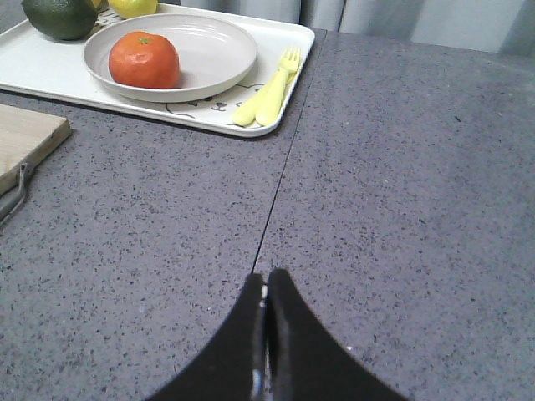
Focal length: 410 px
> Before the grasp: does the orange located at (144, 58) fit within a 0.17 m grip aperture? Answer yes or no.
yes
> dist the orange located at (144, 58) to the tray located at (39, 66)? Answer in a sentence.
The real-world distance between the orange located at (144, 58) and the tray located at (39, 66) is approximately 0.167 m.
